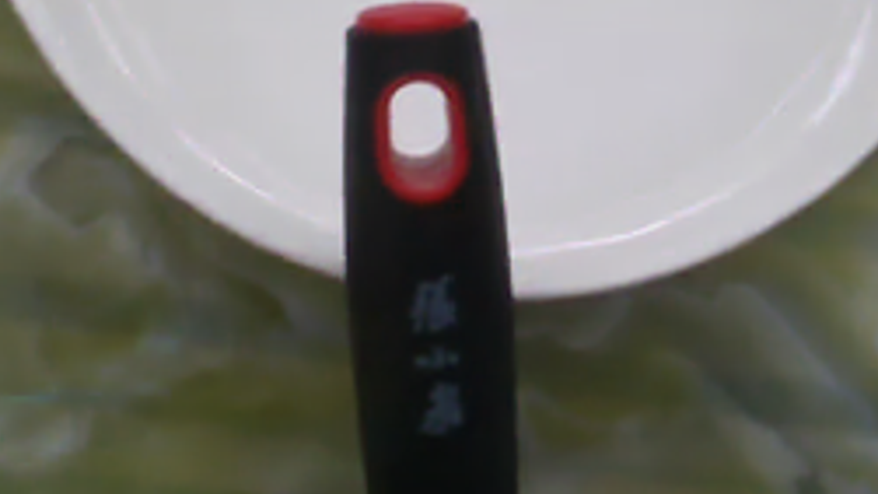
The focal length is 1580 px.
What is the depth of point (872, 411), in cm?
35.1
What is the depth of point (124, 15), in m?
0.289
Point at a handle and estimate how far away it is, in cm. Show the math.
Pixel: (425, 204)
Edge pixels: (352, 324), (513, 318)
Size in pixels = sqrt((513 - 352)^2 + (324 - 318)^2) = 161 px
True size: about 2.5 cm
Distance = focal length * true size / size in pixels = 1580 * 2.5 / 161 = 24.5 cm
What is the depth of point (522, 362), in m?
0.346
